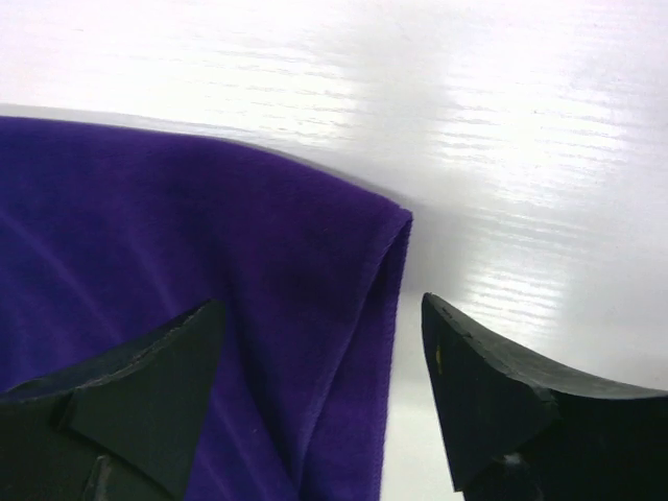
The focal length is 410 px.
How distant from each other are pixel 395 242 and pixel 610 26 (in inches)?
4.15

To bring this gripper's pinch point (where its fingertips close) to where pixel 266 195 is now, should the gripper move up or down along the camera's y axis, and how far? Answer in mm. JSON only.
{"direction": "up", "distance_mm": 43}

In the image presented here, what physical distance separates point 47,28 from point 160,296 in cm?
12.1

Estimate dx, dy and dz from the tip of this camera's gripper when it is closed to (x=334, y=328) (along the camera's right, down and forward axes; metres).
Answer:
(0.005, 0.014, 0.035)

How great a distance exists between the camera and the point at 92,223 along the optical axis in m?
0.19

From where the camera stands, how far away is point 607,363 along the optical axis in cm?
17.8

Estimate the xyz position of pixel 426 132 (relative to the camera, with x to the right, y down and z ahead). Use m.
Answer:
(0.035, -0.047, 0.159)

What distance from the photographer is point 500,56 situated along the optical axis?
5.82 inches

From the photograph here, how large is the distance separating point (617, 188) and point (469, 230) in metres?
0.06

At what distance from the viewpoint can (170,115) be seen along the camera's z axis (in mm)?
171

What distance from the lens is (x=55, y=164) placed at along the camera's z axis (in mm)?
180

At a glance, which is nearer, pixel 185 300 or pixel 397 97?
pixel 397 97

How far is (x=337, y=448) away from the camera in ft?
0.68

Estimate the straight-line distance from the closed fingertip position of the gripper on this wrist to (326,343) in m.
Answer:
0.04

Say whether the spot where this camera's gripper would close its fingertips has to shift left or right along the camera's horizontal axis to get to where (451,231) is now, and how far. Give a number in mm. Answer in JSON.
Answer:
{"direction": "right", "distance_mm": 53}

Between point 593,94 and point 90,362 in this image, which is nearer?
point 90,362

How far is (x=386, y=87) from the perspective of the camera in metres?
0.16

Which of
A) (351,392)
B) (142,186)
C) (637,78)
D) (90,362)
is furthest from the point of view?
(351,392)

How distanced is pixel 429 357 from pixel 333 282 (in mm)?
54

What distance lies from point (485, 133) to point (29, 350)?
0.815 ft

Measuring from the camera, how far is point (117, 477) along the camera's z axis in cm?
7.8

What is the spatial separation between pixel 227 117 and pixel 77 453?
0.14 metres

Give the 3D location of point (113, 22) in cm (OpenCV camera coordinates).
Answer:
(-8.9, -9.2, 16.3)

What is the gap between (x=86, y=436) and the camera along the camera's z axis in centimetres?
6.8

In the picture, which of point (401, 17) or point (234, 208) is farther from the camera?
point (234, 208)

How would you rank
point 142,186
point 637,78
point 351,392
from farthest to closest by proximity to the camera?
point 351,392
point 142,186
point 637,78

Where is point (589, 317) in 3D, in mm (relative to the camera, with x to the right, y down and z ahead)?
(107, 27, 173)
